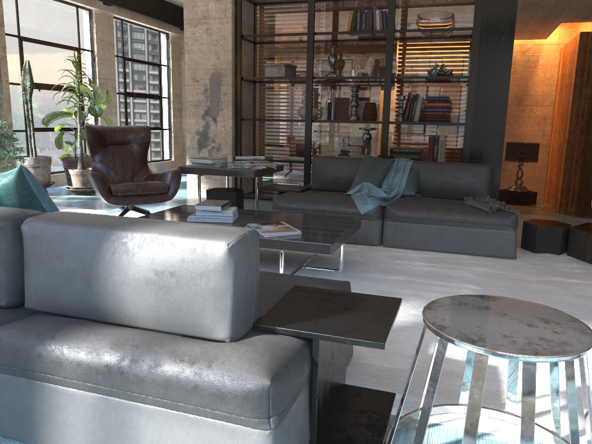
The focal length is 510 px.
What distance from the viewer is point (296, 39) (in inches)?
260

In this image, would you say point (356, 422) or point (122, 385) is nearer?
point (122, 385)

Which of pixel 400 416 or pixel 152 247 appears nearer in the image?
pixel 152 247

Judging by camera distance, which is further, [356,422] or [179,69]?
[179,69]

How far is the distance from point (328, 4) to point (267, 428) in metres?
6.23

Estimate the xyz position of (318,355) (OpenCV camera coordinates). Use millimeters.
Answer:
(67, 406, 1554)

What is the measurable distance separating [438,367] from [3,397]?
1328 mm

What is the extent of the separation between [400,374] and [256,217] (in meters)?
1.95

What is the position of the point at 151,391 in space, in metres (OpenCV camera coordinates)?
(-0.40, 0.47, 1.41)

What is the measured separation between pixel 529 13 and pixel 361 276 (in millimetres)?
6422

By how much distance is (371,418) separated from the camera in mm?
1776

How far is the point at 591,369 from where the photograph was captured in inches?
86.1

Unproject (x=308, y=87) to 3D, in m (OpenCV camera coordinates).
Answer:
(0.15, -1.64, 6.22)

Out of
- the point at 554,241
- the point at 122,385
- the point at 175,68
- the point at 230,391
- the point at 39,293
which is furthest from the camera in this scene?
the point at 175,68

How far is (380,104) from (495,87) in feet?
4.90

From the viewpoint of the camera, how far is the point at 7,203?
6.45ft

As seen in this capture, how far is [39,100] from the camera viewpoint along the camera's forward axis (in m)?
7.33

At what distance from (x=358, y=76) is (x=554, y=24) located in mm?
4268

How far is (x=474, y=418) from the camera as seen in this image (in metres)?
1.28

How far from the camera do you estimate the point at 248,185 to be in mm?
7185

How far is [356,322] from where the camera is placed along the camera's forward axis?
1.64m

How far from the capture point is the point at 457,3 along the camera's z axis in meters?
6.12

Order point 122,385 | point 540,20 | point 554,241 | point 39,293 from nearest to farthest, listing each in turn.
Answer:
point 122,385 → point 39,293 → point 554,241 → point 540,20
